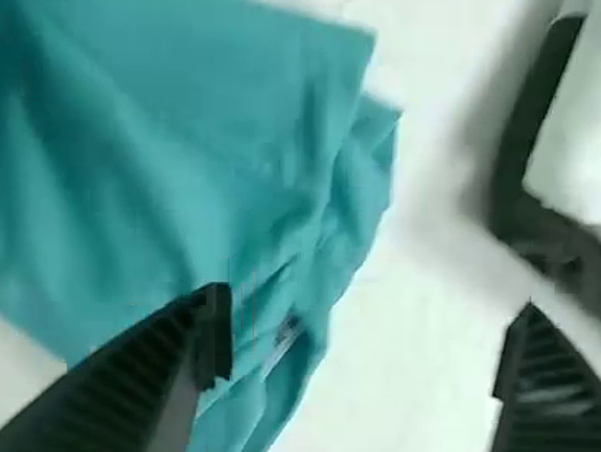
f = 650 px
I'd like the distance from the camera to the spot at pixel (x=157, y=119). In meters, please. ~0.225 meters
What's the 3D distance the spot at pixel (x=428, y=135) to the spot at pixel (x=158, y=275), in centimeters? ~11.6 centimeters
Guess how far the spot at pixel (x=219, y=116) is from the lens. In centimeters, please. ~23.2 centimeters
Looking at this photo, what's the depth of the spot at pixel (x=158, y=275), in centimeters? ~22.1 centimeters
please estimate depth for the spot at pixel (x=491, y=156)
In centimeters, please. ~26.2 centimeters
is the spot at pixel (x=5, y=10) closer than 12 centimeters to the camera no
